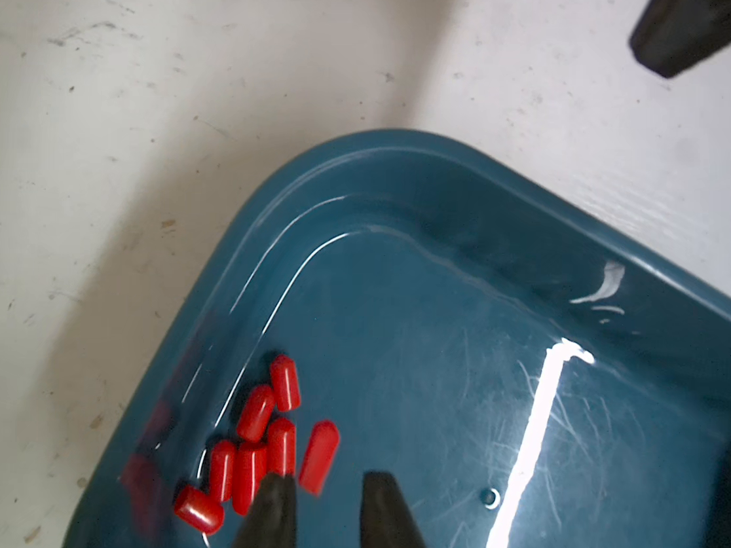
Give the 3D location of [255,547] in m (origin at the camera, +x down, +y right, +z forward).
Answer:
(0.041, -0.018, 0.072)

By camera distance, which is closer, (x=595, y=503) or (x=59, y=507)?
(x=59, y=507)

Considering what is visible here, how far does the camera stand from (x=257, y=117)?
6.65 inches

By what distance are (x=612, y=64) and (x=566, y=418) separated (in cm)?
14.0

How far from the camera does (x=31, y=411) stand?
0.511 ft

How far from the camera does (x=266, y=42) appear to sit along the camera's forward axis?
6.69 inches

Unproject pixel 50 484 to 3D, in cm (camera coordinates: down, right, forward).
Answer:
(7.1, -11.5, 15.6)

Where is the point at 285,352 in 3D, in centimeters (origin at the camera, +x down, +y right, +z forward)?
(2.7, -3.1, 16.8)

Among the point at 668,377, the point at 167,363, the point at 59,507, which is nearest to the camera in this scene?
the point at 167,363

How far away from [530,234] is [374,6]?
10.9cm

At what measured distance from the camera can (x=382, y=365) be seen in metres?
0.173

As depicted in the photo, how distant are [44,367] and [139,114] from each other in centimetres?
9.6

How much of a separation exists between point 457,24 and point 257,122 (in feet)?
0.303

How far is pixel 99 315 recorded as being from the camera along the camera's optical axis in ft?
0.523

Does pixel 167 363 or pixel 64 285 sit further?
pixel 64 285

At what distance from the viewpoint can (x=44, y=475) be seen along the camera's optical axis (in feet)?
0.512

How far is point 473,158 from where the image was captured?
126 millimetres

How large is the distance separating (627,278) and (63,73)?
0.691 feet

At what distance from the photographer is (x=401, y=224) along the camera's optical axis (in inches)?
6.83

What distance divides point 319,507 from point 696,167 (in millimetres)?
203

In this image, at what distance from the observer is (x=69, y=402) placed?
0.158m

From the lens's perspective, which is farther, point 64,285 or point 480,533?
point 480,533

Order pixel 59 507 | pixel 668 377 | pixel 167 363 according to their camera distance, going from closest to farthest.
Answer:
pixel 167 363 → pixel 59 507 → pixel 668 377
